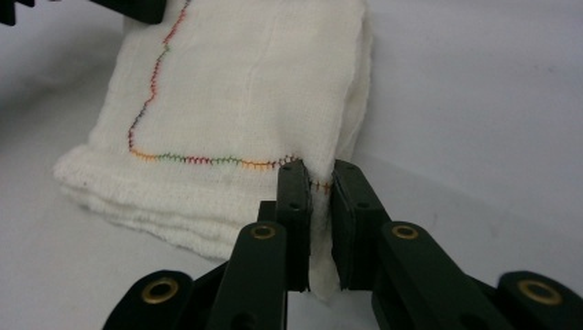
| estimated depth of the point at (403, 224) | 7.0 cm |
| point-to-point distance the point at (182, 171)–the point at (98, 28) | 18.5 cm |
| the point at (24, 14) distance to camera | 27.6 cm |
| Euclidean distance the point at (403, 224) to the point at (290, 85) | 7.3 cm |
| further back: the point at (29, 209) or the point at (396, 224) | the point at (29, 209) |
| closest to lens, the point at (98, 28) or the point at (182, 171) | the point at (182, 171) |
